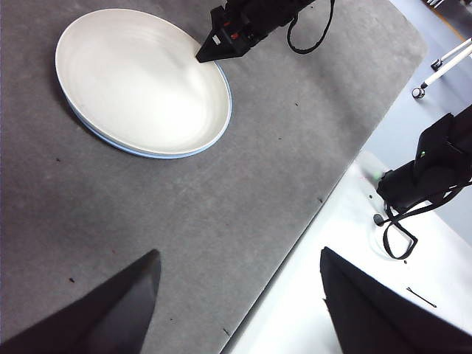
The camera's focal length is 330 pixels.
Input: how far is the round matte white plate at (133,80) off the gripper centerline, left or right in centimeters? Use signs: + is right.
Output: -13.5
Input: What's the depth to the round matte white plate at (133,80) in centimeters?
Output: 41.7
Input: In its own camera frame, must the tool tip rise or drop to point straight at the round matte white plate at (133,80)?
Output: up
